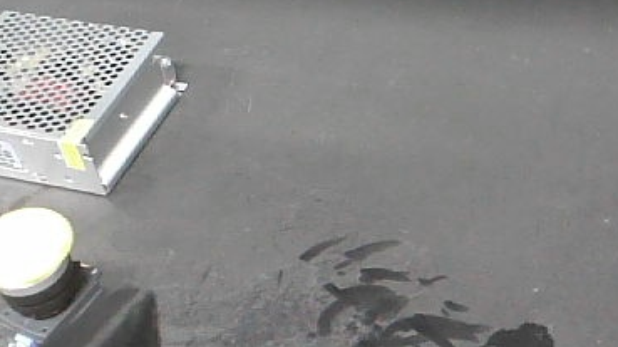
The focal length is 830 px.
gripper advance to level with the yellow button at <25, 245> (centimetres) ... 19
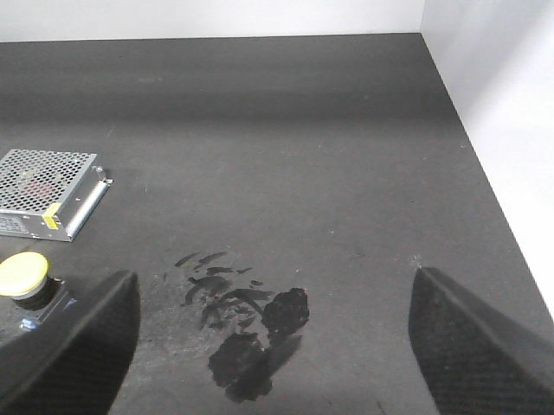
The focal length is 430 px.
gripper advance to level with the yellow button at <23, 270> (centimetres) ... 18
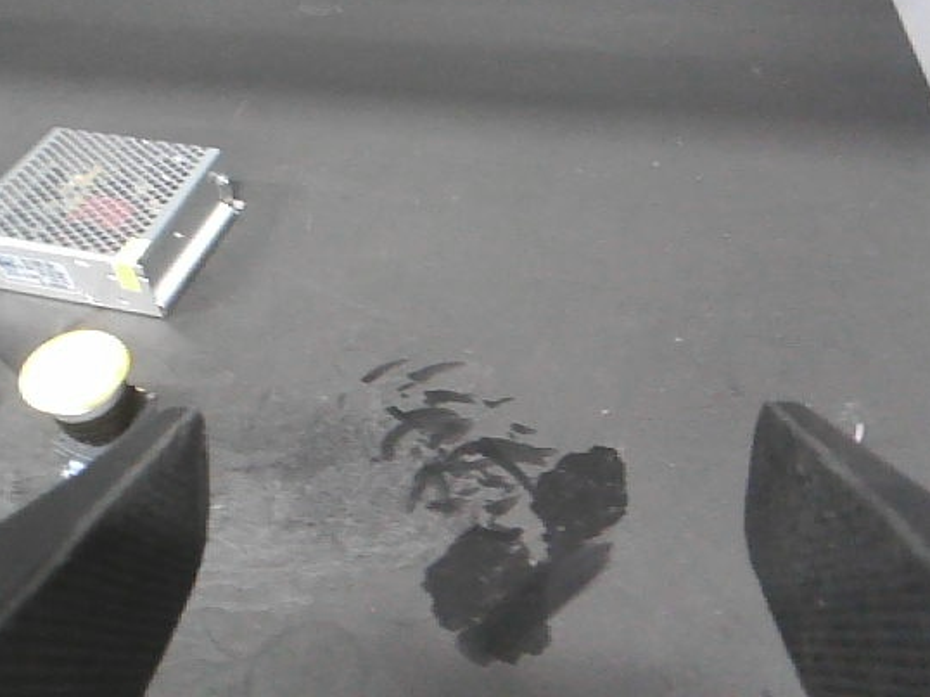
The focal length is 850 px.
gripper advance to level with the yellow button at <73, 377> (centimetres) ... 19
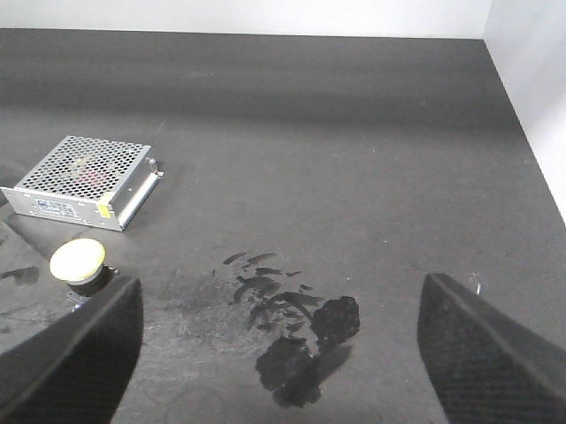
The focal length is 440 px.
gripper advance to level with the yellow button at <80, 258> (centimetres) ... 20
